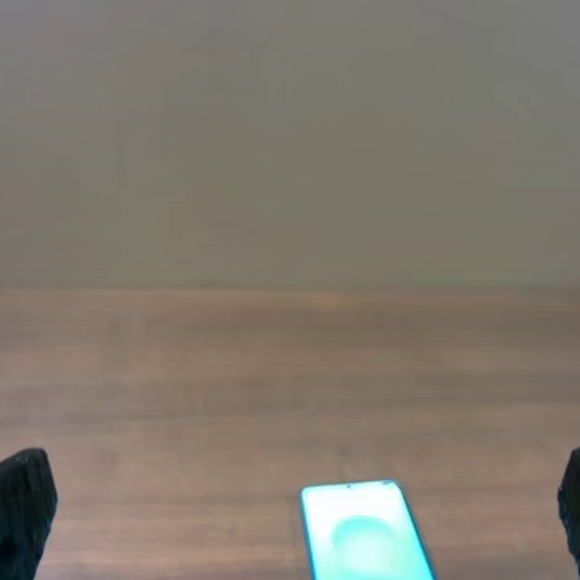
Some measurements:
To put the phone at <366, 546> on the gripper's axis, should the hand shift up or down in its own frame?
It's down.

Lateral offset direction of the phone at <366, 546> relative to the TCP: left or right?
Looks like right.

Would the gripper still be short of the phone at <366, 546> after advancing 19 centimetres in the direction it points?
No

